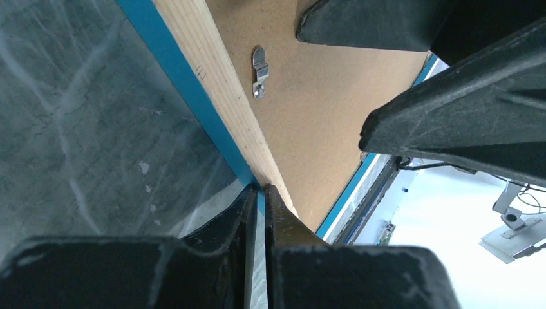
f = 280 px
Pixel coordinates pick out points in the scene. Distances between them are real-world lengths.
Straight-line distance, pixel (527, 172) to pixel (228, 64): 10.2 centimeters.
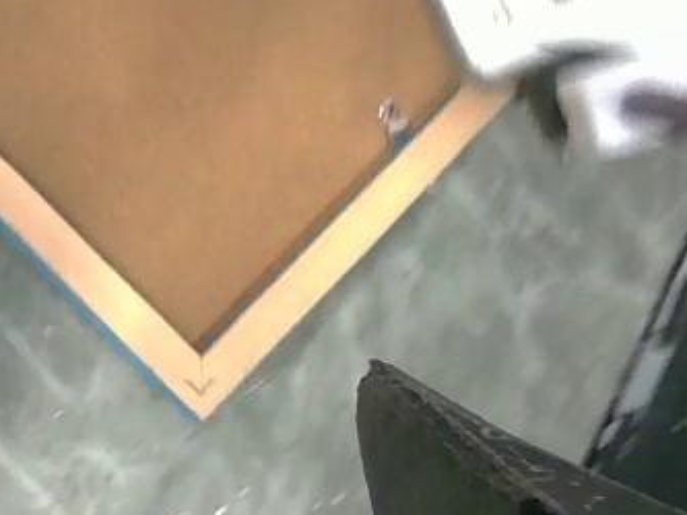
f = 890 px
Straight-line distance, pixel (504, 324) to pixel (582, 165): 7.5 centimeters.
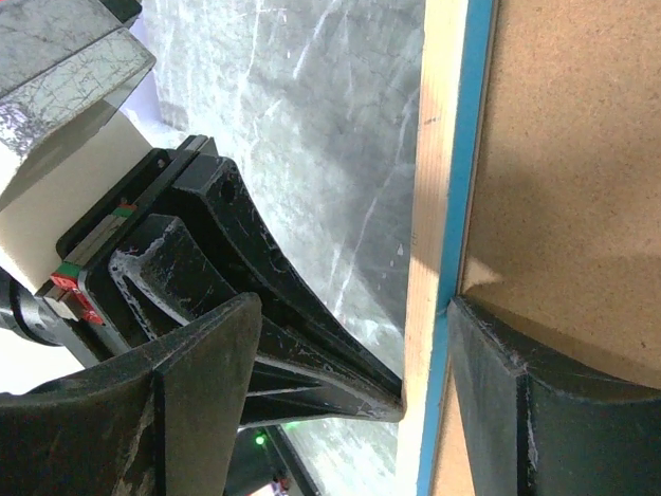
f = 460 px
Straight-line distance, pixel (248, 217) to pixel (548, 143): 10.2 centimeters.
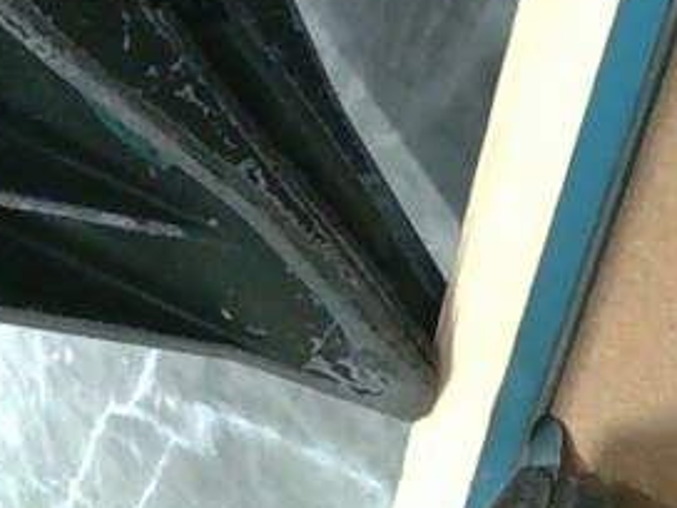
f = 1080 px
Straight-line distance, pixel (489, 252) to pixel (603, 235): 1.6 centimeters.
